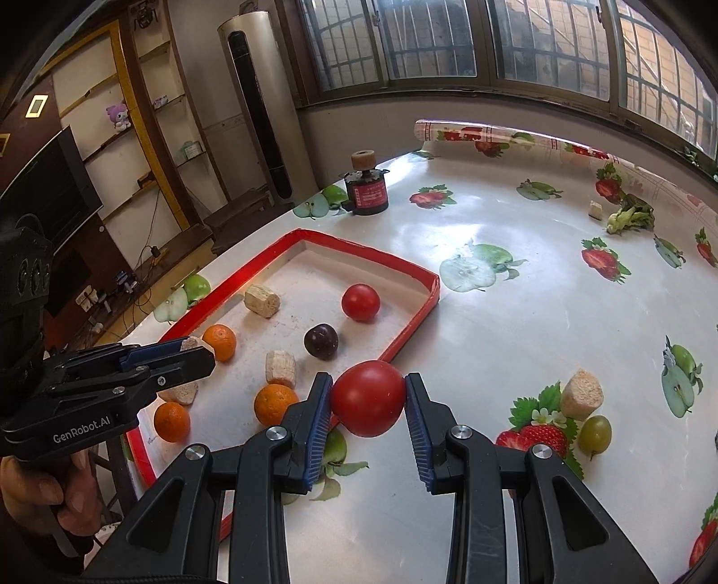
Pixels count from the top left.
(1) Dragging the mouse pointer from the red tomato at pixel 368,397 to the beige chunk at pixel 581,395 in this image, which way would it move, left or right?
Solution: right
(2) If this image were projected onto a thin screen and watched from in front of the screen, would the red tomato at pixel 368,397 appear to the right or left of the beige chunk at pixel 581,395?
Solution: left
